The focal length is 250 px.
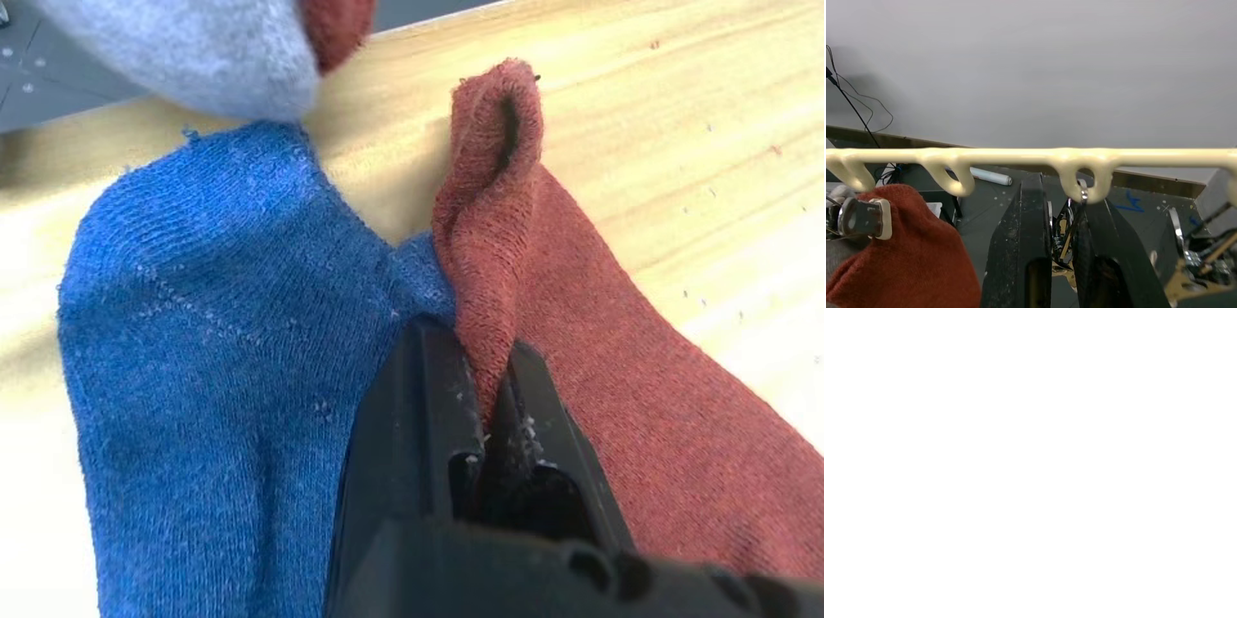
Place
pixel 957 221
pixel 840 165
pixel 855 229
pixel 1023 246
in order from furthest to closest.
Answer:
1. pixel 957 221
2. pixel 855 229
3. pixel 840 165
4. pixel 1023 246

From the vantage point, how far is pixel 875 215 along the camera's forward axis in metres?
0.128

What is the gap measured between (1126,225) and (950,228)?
0.140 metres

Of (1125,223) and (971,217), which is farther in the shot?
(971,217)

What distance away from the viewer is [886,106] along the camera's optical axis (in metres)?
1.083

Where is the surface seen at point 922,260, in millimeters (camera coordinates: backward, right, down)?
(-159, -69, 67)

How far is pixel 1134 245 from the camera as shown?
0.210ft

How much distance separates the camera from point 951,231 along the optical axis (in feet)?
0.588

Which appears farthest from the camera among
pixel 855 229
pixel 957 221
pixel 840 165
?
pixel 957 221

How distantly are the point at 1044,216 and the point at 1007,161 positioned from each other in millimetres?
19

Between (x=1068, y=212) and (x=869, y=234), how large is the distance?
10.5cm

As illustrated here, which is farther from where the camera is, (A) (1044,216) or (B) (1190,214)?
(B) (1190,214)

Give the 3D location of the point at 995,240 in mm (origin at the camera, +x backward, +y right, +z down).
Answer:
(-67, -9, 23)

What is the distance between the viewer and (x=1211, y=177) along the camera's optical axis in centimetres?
100.7

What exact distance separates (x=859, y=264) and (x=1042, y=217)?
0.117 metres

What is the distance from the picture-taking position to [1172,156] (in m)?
0.065

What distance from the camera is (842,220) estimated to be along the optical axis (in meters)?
0.109

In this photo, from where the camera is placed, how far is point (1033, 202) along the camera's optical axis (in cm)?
7.5

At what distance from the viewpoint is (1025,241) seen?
0.063 m

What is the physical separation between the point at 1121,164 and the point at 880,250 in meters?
0.136

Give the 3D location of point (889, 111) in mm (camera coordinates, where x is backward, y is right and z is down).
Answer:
(-1106, -626, -190)

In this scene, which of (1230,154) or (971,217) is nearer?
(1230,154)

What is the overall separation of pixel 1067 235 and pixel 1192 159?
44mm
